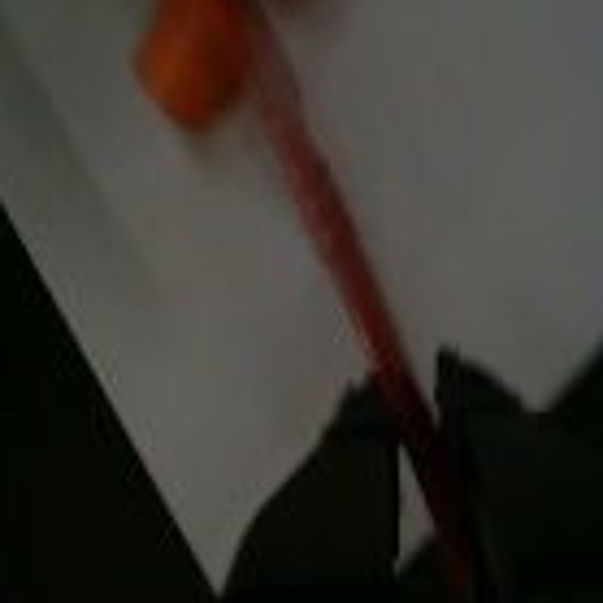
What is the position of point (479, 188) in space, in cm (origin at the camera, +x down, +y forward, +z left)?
(-2.9, 22.8, -6.1)

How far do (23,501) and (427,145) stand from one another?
0.22 m

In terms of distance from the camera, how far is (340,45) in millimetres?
252

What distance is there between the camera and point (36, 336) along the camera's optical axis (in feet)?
1.04

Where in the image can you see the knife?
[336,240]

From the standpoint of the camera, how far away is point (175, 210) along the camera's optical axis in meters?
0.28

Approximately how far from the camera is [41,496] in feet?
1.04

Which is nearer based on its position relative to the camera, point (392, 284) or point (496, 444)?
point (496, 444)

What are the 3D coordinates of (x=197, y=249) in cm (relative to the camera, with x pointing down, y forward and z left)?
(-1.6, 28.0, 4.0)

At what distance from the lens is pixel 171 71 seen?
0.813 ft

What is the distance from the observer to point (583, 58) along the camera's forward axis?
0.696 feet

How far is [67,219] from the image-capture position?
0.31m

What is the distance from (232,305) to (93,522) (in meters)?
0.10

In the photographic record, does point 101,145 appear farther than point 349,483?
Yes

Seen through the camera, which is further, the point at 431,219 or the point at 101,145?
the point at 101,145

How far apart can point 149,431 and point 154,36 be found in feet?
0.39

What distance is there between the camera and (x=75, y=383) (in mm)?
309

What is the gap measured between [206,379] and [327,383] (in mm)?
53
